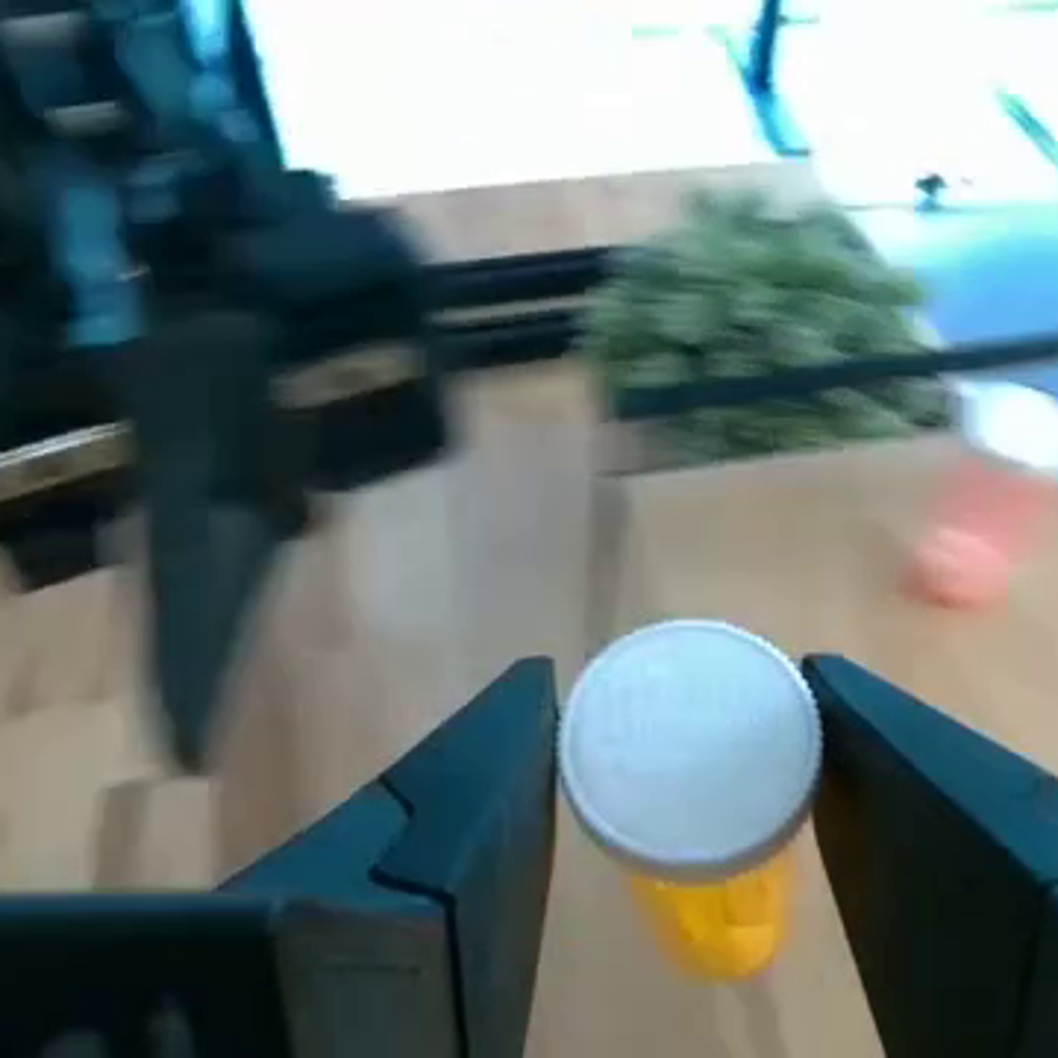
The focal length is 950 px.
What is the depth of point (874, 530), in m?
0.280
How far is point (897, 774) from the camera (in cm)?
7.9
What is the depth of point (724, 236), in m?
0.398
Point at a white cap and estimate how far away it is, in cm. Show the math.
Pixel: (692, 718)
Opposite edges: (689, 621), (689, 877)
Apparent size = 877 - 621 = 256 px
Real size ~ 2.5 cm
Distance = focal length * real size / apparent size = 950 * 2.5 / 256 = 9.3 cm
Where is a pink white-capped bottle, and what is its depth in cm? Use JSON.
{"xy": [1018, 465], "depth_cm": 21.9}
